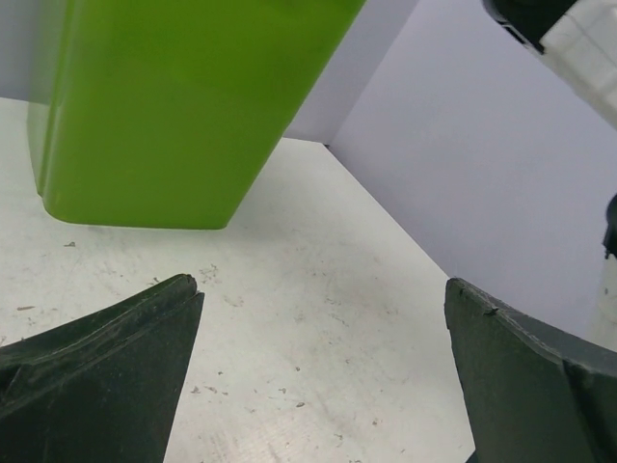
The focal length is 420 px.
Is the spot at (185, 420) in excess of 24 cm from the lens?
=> Yep.
